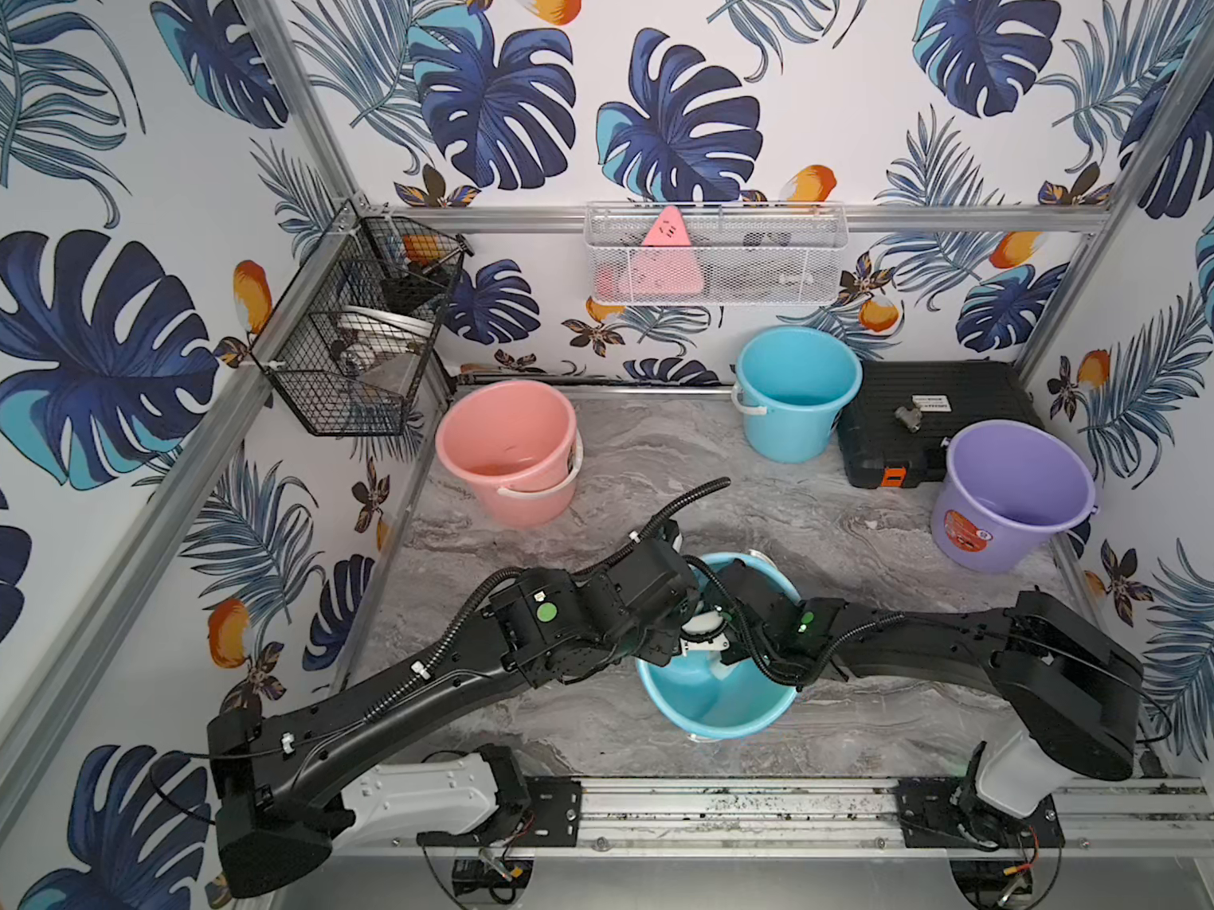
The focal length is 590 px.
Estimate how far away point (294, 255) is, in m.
0.821
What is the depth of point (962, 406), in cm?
111.9
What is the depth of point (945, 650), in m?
0.511
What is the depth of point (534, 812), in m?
0.744
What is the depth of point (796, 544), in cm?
101.8
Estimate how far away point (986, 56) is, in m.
0.786
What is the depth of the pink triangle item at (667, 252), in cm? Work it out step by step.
Opposite edges: (667, 207), (667, 296)
True size: about 13.7 cm
Size in pixels = 296 - 207 = 89 px
Distance = focal length * true size / size in pixels = 590 * 13.7 / 89 = 90.8 cm
